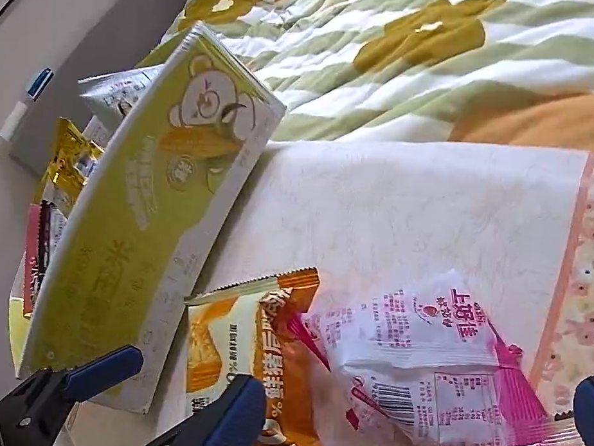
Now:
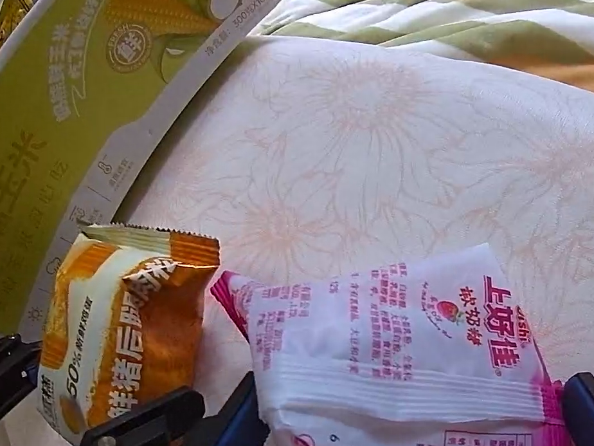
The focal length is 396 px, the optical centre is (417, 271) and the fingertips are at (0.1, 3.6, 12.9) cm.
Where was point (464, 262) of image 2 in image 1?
[438, 282]
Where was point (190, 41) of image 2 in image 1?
[225, 160]
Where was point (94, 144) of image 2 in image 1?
[169, 244]
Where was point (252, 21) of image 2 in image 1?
[266, 136]
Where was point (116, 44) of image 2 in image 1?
[172, 170]
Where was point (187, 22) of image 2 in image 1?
[220, 146]
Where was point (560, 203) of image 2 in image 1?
[494, 232]
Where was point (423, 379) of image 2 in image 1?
[419, 347]
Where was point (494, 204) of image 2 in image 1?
[453, 243]
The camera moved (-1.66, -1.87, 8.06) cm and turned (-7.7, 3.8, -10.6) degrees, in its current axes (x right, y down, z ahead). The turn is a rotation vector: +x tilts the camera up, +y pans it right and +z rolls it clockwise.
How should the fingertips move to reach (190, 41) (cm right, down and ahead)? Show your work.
Same point in image 1: (225, 160)
Lens distortion: too large to triangulate
Depth ≈ 17.1 cm
Right of the camera ≈ -13.1 cm
Down from the camera ≈ -13.3 cm
From the fingertips = (right, down, depth) − fingertips = (-13.1, -13.3, 17.1) − (0.1, 3.6, 12.9) = (-13.2, -16.9, 4.2) cm
Between the fingers? no
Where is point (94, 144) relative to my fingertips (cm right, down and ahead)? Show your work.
Same point in image 1: (169, 244)
Lens distortion: too large to triangulate
Depth ≈ 15.1 cm
Right of the camera ≈ -17.4 cm
Down from the camera ≈ -6.9 cm
From the fingertips = (right, down, depth) − fingertips = (-17.4, -6.9, 15.1) − (0.1, 3.6, 12.9) = (-17.5, -10.5, 2.2) cm
Between the fingers? no
